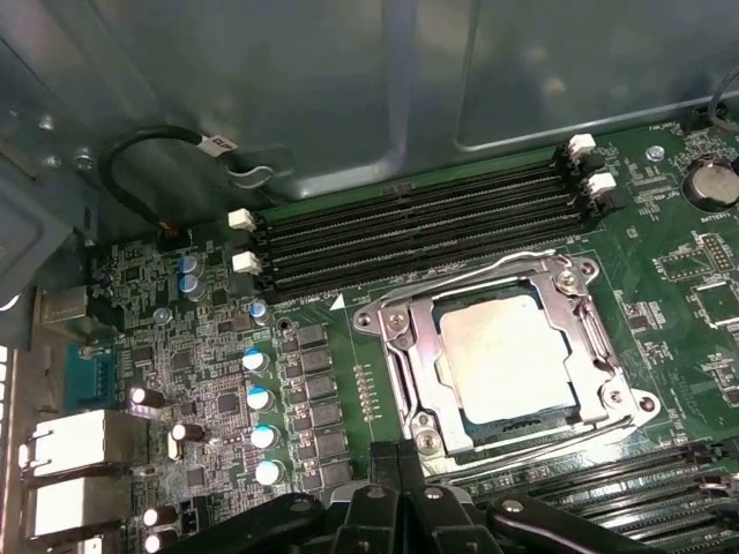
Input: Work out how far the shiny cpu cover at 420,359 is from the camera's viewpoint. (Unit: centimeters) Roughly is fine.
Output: About 17 cm.
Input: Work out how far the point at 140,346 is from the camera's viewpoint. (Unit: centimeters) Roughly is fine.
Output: About 19 cm.
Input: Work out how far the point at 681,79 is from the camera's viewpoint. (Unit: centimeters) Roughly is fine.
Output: About 19 cm.
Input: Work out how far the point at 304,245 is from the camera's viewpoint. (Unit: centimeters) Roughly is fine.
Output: About 19 cm.
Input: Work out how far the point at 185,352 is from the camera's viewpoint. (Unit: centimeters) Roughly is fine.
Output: About 18 cm.
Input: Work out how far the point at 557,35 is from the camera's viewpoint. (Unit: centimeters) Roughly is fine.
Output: About 16 cm.
